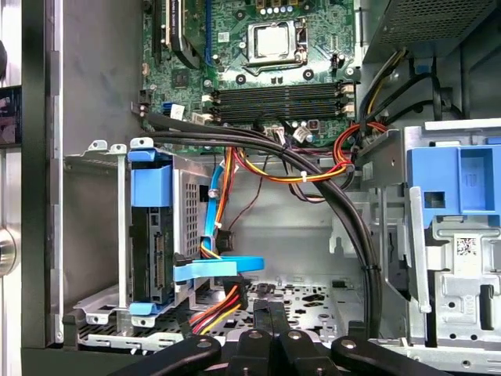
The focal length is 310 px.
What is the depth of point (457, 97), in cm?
31.9
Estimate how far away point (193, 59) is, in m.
0.318
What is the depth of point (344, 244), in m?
0.284
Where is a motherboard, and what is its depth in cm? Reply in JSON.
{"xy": [236, 63], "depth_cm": 34.8}
